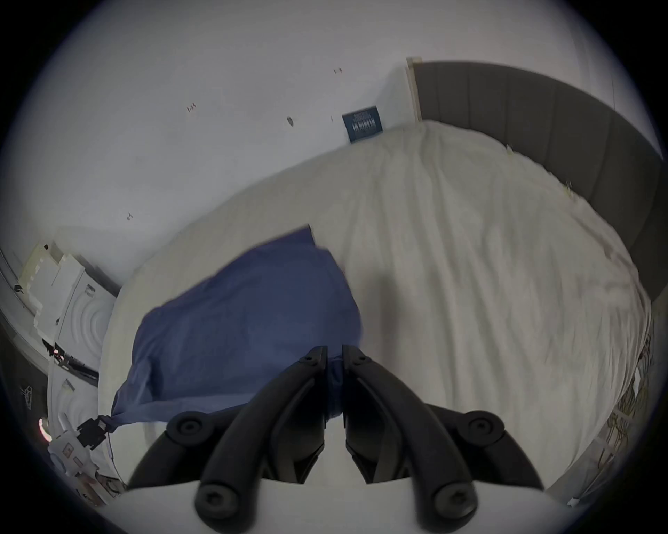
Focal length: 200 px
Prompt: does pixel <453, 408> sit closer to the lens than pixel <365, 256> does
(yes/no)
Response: yes

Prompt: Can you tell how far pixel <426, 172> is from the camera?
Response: Estimated at 40cm.

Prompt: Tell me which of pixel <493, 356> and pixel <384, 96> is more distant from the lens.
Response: Pixel <384, 96> is more distant.

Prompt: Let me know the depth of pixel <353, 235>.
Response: Around 36cm.

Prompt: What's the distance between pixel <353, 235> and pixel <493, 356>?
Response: About 30cm, straight-line.

